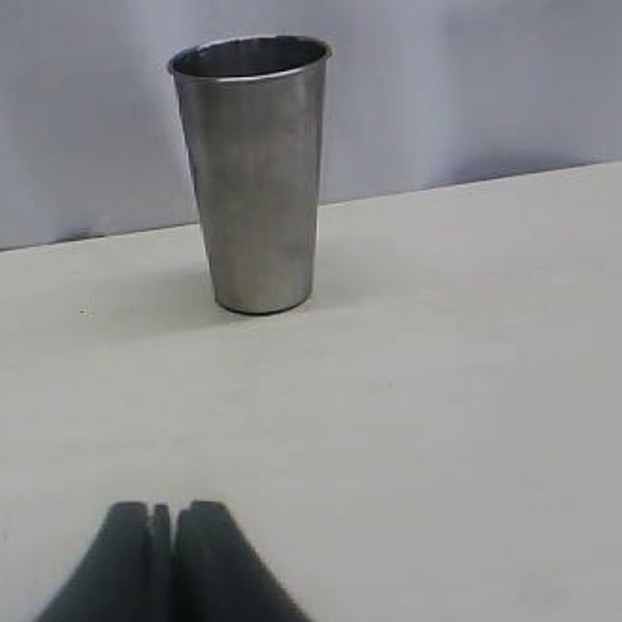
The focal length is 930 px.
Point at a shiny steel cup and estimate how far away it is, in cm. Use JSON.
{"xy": [255, 170], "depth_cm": 50.0}
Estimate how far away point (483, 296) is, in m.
0.53
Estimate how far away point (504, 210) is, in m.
0.63
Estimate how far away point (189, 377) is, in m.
0.50
